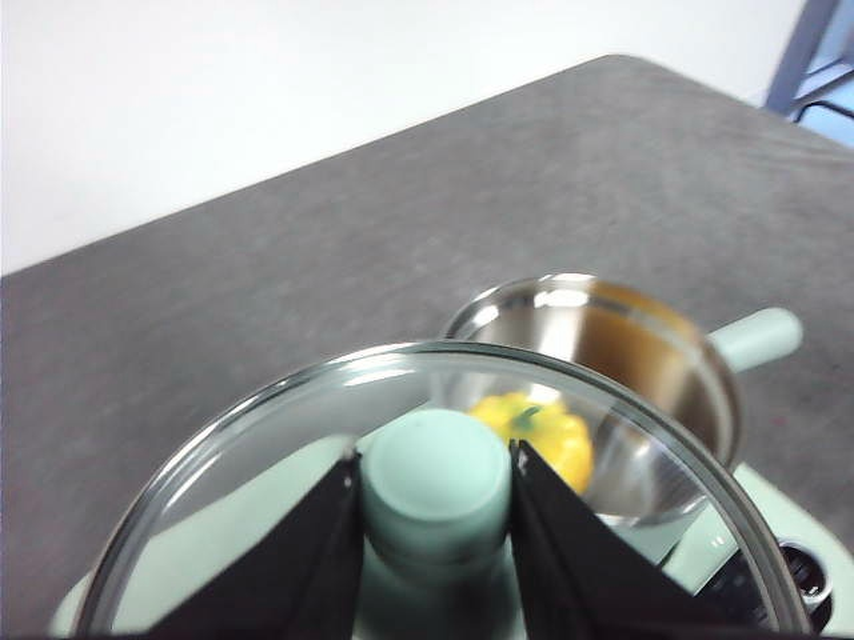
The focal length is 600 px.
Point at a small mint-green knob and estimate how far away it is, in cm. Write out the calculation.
Pixel: (434, 466)
Edges: (436, 410), (436, 563)
Apparent size = 563 - 410 = 153 px
Real size ≈ 2.9 cm
Depth = focal length · real size / apparent size = 600 · 2.9 / 153 = 11.4 cm
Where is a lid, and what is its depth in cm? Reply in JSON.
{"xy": [174, 536], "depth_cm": 15.2}
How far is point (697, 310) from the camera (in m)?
0.555
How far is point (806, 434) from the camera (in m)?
0.463
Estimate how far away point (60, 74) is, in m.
0.486
